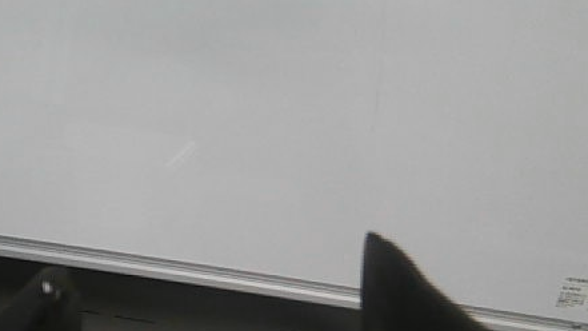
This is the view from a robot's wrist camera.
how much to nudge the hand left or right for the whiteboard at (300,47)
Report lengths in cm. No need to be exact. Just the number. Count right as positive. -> +5
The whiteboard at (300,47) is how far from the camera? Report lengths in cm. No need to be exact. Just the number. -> 41
